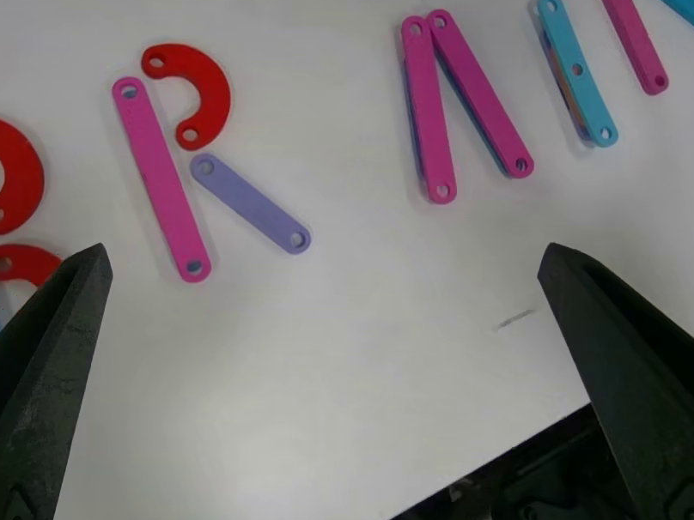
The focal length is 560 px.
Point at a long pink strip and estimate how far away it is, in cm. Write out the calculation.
Position in the image: (423, 88)
Endpoints: (411, 16), (442, 203)
Span in pixels = √((442 - 411)² + (203 - 16)²) = 190 px
True span ≈ 13.1 cm
Depth = focal length · true span / span in pixels = 560 · 13.1 / 190 = 38.6 cm
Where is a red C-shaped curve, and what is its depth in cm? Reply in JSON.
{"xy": [172, 60], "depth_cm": 34.3}
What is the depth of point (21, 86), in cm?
33.0
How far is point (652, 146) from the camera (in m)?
0.409
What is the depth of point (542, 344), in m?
0.372
